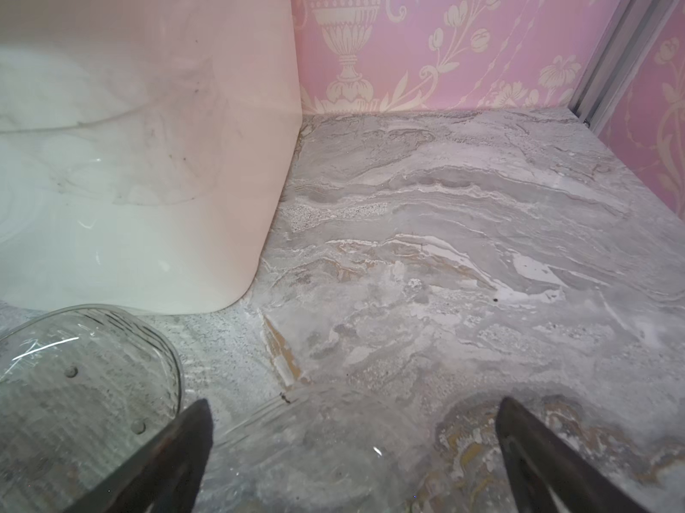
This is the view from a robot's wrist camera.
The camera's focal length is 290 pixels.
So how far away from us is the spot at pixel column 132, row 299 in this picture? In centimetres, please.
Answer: 18.9 centimeters
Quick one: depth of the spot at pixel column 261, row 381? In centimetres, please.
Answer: 17.4 centimeters
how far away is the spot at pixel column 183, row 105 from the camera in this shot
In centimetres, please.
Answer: 11.7 centimeters
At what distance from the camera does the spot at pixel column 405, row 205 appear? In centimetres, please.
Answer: 26.2 centimeters
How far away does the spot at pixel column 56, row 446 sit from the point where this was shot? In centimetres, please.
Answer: 16.2 centimeters
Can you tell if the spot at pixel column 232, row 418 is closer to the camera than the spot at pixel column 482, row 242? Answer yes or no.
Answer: Yes
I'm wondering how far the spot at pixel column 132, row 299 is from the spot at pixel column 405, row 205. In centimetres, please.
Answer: 21.6 centimeters
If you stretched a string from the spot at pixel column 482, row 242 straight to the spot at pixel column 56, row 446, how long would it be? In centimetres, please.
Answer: 29.3 centimeters
